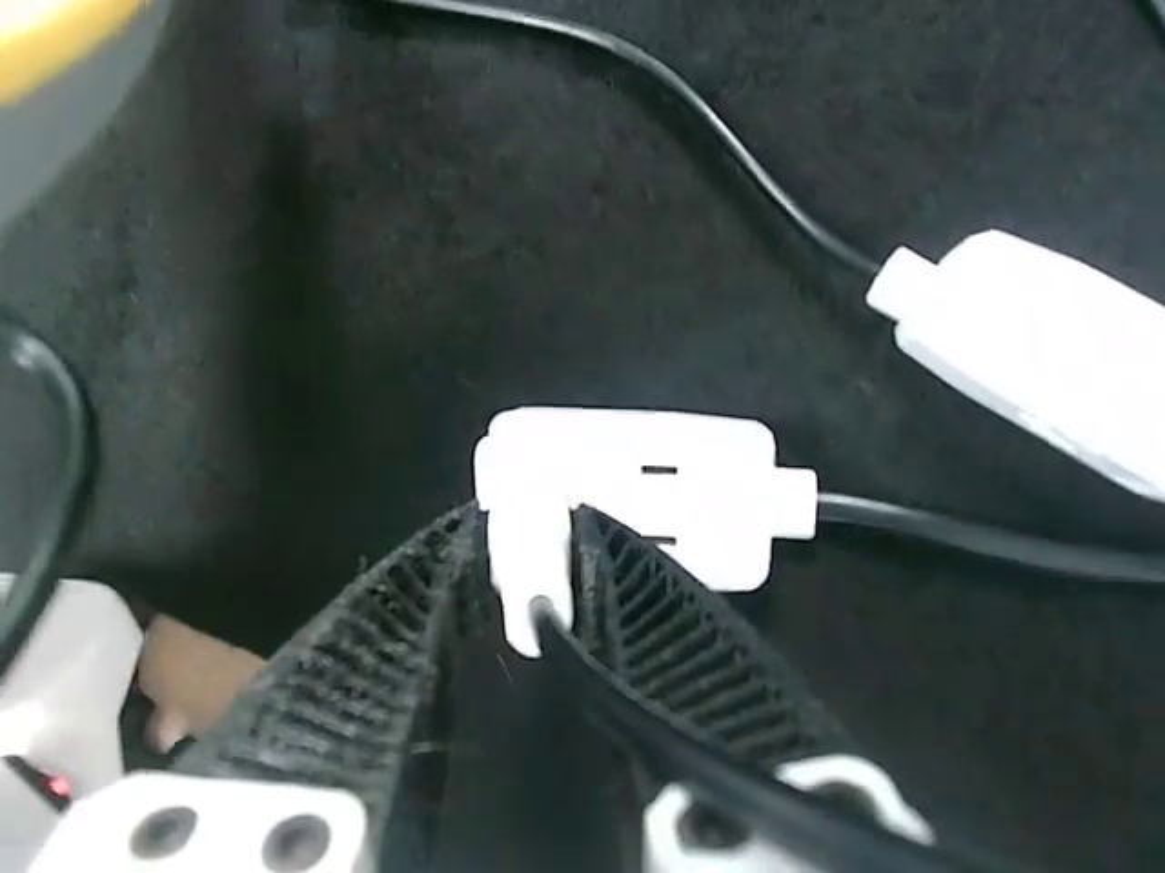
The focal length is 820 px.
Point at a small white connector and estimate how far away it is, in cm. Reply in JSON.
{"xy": [1022, 326], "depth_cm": 11.8}
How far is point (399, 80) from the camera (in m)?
0.159
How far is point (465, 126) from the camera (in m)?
0.157
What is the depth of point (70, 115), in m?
0.175
